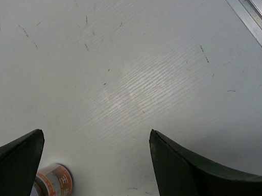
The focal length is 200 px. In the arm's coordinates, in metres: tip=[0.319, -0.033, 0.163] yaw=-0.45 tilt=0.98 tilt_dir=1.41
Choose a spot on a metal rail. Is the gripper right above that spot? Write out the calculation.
Metal rail: at (247, 11)
Going straight down, the gripper lands at: (142, 127)
Offset right in the image: about 0.133 m
Offset up in the image: about 0.150 m
Image right, in the arm's axes = (cos(yaw), sin(yaw)) = (cos(-0.45), sin(-0.45)) = (0.900, -0.435)
Image up, in the arm's axes = (-sin(yaw), cos(yaw)) = (0.435, 0.900)
Move = offset right * image right + offset up * image up = 0.133 * (0.900, -0.435) + 0.150 * (0.435, 0.900) = (0.185, 0.077) m
New position = tip + move = (0.319, -0.033) + (0.185, 0.077) = (0.504, 0.044) m
Length of the move = sqrt(0.185^2 + 0.077^2) = 0.200 m
Lined up (within 0.02 m)? 0.200 >= 0.02, so no
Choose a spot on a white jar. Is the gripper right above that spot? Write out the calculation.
White jar: at (51, 188)
Going straight down, the gripper lands at: (142, 127)
Offset right in the image: about -0.116 m
Offset up in the image: about -0.087 m
Image right, in the arm's axes = (cos(yaw), sin(yaw)) = (cos(-0.45), sin(-0.45)) = (0.900, -0.435)
Image up, in the arm's axes = (-sin(yaw), cos(yaw)) = (0.435, 0.900)
Move = offset right * image right + offset up * image up = -0.116 * (0.900, -0.435) + (-0.087) * (0.435, 0.900) = (-0.142, -0.028) m
New position = tip + move = (0.319, -0.033) + (-0.142, -0.028) = (0.177, -0.061) m
Length of the move = sqrt((-0.142)^2 + (-0.028)^2) = 0.145 m
Lined up (within 0.02 m)? 0.145 >= 0.02, so no
